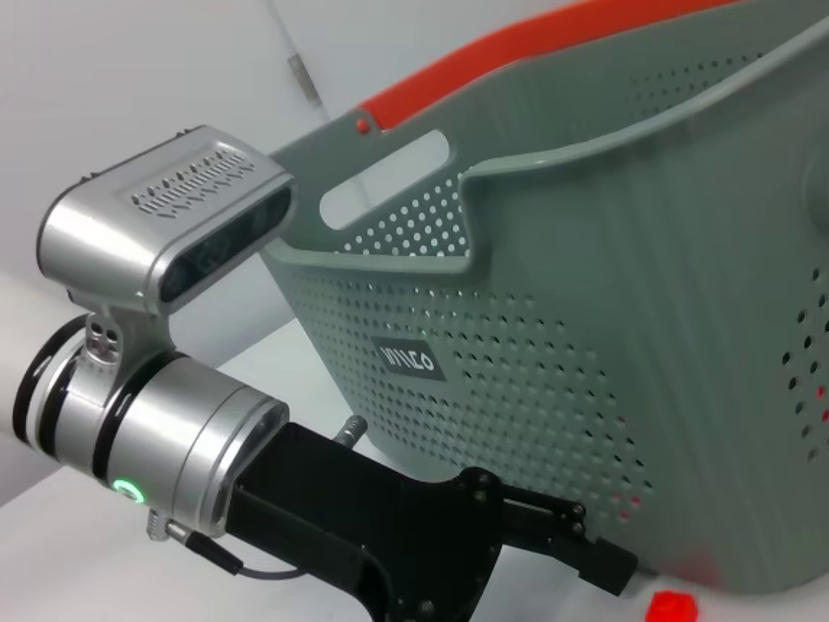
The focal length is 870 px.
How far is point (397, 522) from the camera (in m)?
0.311
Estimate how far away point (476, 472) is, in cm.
33.9
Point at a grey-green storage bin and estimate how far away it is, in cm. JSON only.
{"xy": [654, 316], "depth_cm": 28.2}
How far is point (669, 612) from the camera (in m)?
0.343
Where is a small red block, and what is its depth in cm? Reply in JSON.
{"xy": [673, 612], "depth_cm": 34.3}
